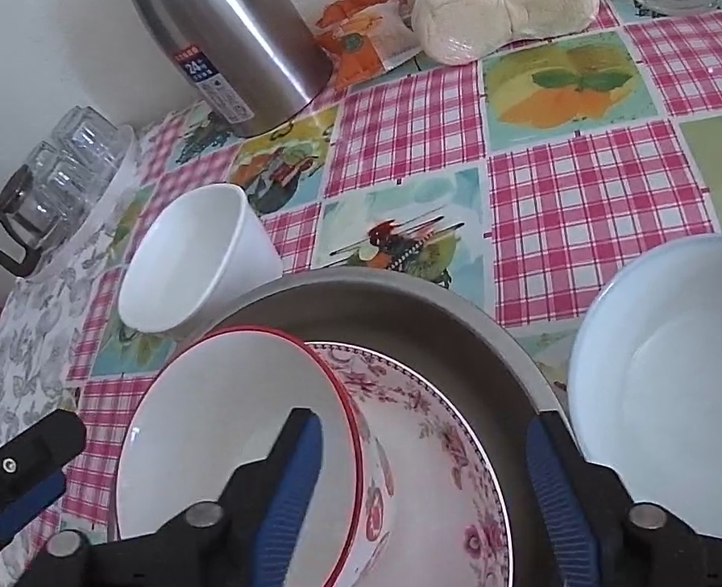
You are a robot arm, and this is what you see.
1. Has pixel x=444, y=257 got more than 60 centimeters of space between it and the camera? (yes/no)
No
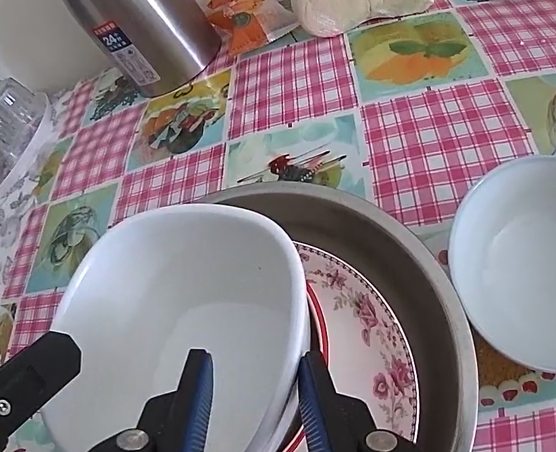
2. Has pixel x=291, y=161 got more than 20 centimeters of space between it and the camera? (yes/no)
Yes
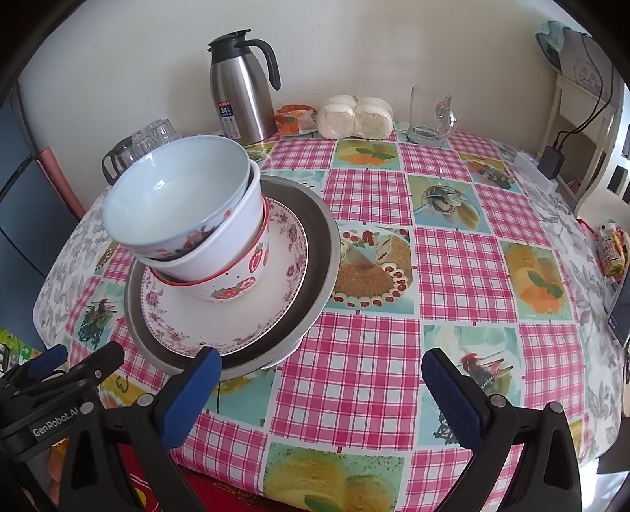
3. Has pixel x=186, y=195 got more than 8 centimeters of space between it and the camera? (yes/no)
Yes
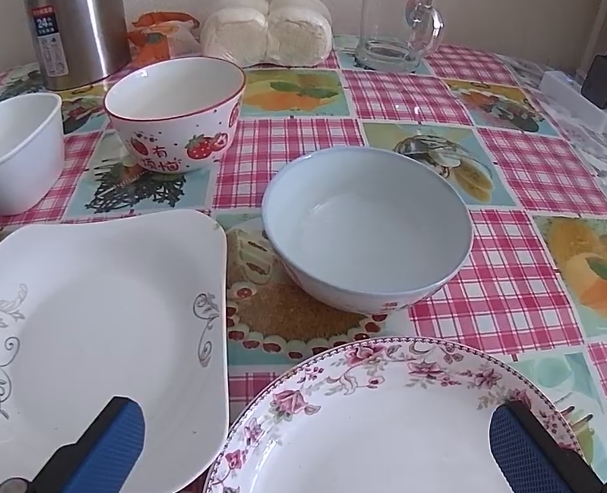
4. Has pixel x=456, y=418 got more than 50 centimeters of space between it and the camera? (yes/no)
No
